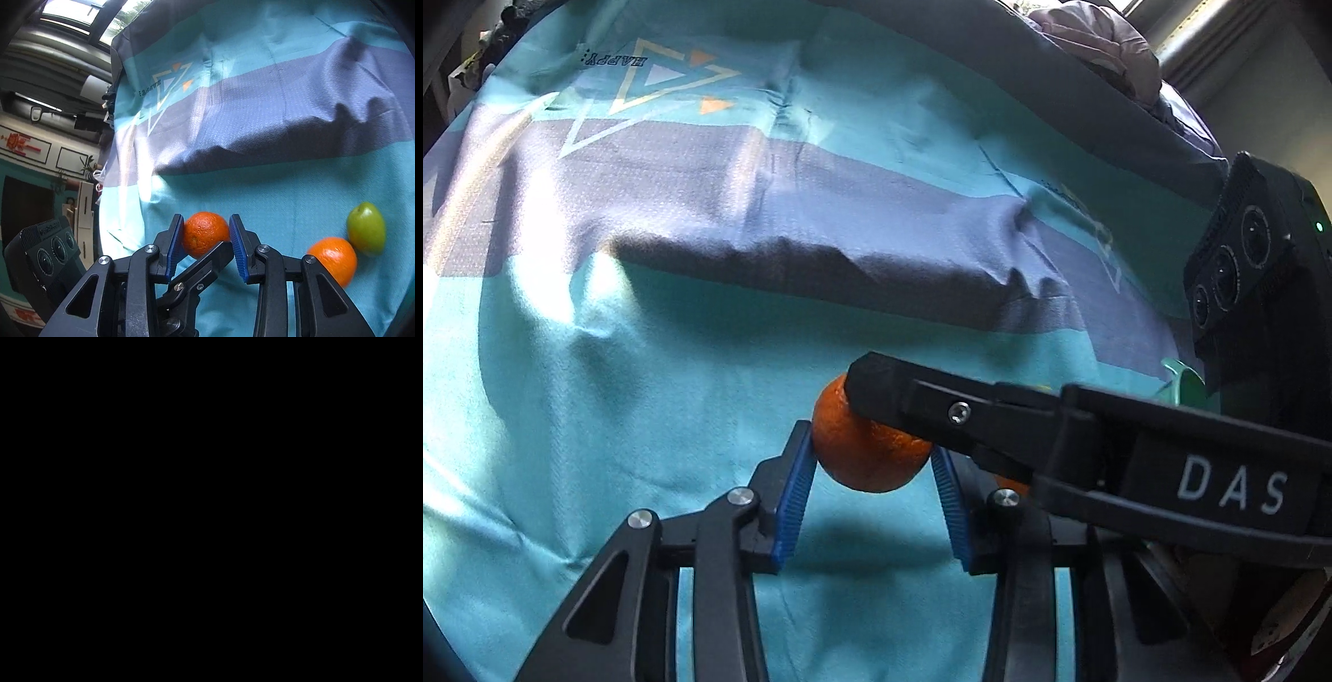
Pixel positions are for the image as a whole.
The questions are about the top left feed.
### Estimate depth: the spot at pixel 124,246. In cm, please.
From where the picture was taken, the spot at pixel 124,246 is about 28.1 cm away.

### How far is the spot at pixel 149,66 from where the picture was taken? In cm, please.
In camera coordinates, the spot at pixel 149,66 has a depth of 35.1 cm.

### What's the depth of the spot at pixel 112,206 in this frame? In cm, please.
The camera is separated from the spot at pixel 112,206 by 36.3 cm.

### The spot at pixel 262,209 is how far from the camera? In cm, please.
Along the camera's viewing axis, the spot at pixel 262,209 is 14.3 cm out.

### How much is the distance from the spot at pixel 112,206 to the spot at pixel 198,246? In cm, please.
Between the spot at pixel 112,206 and the spot at pixel 198,246, the distance is 35.0 cm.

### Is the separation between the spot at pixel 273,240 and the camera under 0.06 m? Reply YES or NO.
NO.

